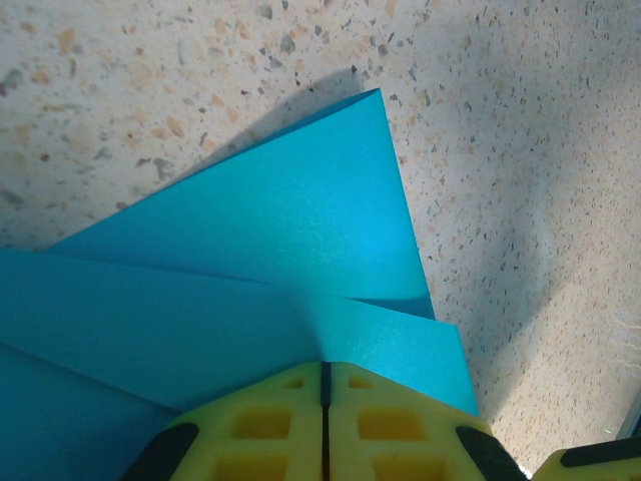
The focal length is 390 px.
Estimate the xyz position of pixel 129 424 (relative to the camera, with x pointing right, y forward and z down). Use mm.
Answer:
(-33, 66, 32)

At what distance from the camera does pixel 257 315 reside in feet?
0.256

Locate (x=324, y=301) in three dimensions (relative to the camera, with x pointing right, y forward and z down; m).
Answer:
(0.001, 0.089, 0.014)

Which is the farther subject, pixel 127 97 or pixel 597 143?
pixel 597 143

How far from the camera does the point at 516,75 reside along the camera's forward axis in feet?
0.467

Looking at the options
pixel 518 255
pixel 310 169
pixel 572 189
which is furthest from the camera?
pixel 572 189

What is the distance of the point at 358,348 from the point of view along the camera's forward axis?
99 millimetres

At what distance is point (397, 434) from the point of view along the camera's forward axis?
0.229 ft

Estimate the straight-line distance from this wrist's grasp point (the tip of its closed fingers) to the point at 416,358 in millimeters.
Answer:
36

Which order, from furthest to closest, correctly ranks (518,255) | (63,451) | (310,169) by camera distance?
1. (518,255)
2. (310,169)
3. (63,451)

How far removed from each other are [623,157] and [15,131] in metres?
0.304

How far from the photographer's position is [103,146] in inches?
2.38

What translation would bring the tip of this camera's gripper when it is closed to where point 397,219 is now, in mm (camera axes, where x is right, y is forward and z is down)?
(19, 9, -39)

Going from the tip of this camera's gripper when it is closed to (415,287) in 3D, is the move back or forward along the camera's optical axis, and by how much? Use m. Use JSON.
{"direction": "forward", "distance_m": 0.019}

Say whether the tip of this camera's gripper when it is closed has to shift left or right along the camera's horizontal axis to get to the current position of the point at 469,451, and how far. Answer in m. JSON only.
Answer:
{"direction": "right", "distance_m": 0.020}

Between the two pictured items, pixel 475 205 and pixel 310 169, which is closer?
pixel 310 169

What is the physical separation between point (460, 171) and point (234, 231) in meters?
0.082

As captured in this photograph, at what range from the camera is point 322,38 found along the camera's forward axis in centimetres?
8.4

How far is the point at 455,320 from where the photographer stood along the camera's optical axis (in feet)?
0.440

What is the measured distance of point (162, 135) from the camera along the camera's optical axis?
0.066 m

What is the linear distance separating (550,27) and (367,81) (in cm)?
11.2

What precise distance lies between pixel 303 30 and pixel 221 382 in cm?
7.3

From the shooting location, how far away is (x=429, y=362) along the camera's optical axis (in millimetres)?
121

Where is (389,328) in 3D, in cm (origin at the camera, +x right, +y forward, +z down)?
(1.9, 10.6, 2.4)

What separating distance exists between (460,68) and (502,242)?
0.222 feet

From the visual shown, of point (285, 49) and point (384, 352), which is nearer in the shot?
point (285, 49)

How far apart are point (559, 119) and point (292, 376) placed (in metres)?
0.166
